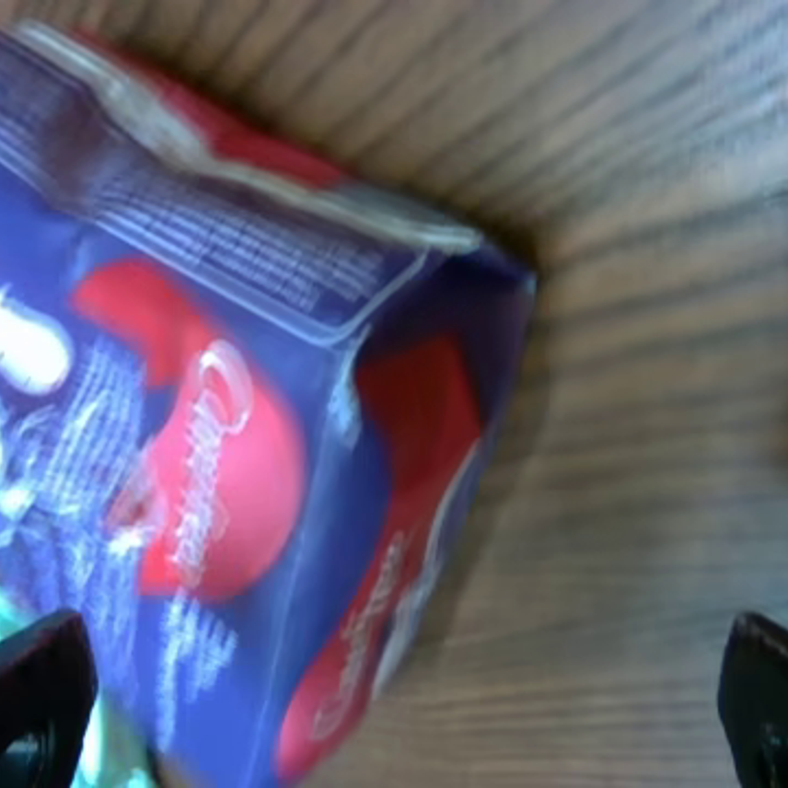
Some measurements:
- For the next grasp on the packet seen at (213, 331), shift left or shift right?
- left
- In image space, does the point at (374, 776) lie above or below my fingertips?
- below
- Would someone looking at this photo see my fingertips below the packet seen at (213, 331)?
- yes
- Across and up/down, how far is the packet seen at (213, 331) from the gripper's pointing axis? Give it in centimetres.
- left: 2.7 cm / up: 3.7 cm
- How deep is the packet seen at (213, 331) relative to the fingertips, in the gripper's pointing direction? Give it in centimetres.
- ~2.3 cm
